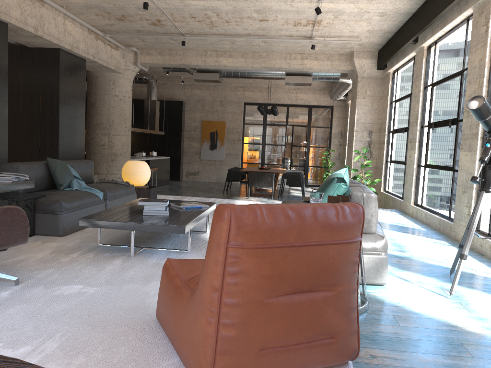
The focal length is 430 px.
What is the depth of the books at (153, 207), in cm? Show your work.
Opposite edges: (138, 202), (169, 203)
Physical span ≈ 29.5 cm
Span in the image = √((169 − 138)² + (203 − 202)²) = 31 px
Depth = focal length × physical span / span in the image = 430 × 29.5 / 31 = 409.2 cm
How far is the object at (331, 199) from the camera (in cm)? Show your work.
Opposite edges: (310, 197), (349, 198)
Physical span ≈ 25.8 cm
Span in the image = √((349 − 310)² + (198 − 197)²) = 39 px
Depth = focal length × physical span / span in the image = 430 × 25.8 / 39 = 284.5 cm
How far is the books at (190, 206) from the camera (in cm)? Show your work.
Opposite edges: (171, 206), (209, 207)
Physical span ≈ 40.1 cm
Span in the image = √((209 − 171)² + (207 − 206)²) = 38 px
Depth = focal length × physical span / span in the image = 430 × 40.1 / 38 = 453.8 cm
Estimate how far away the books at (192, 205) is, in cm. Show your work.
Opposite edges: (170, 205), (207, 204)
Physical span ≈ 38.5 cm
Span in the image = √((207 − 170)² + (205 − 204)²) = 37 px
Depth = focal length × physical span / span in the image = 430 × 38.5 / 37 = 447.4 cm
